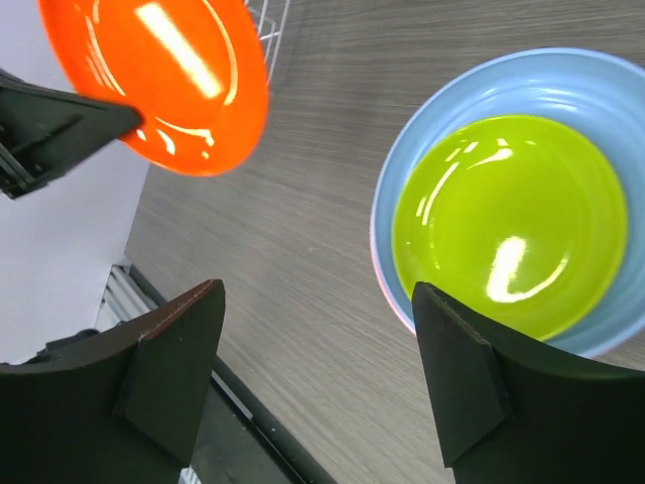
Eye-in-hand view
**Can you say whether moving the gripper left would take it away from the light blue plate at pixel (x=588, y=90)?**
yes

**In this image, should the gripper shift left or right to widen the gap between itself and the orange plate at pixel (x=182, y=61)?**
right

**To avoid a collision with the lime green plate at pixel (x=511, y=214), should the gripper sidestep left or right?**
left

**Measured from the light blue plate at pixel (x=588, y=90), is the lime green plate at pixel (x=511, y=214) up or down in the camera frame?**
down

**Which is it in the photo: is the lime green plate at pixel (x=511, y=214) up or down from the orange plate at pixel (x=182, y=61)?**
down

